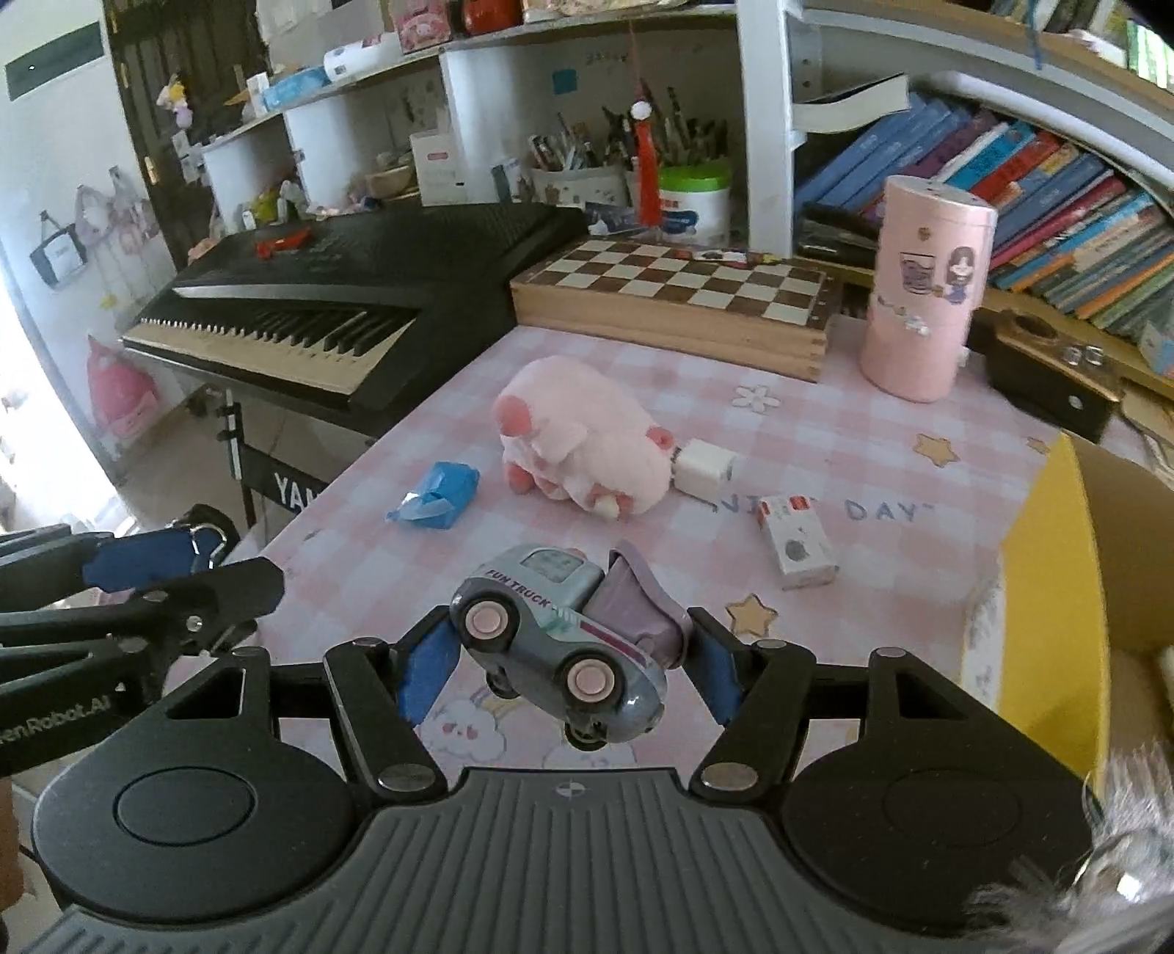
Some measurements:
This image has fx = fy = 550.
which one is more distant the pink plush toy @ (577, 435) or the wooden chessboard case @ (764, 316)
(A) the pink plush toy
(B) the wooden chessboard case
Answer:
B
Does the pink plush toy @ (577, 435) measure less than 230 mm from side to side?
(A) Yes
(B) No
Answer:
A
